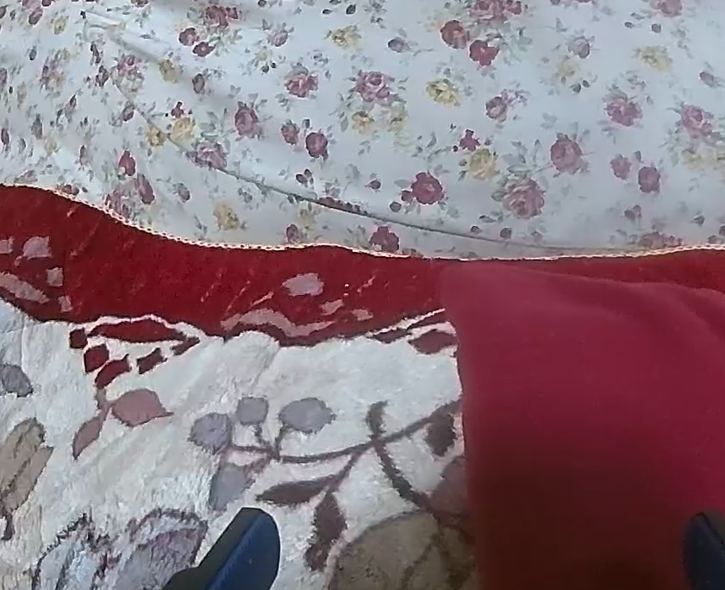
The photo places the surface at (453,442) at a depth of 22.8 cm.
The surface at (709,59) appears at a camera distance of 34.1 cm.
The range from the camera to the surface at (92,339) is 37.3 cm.
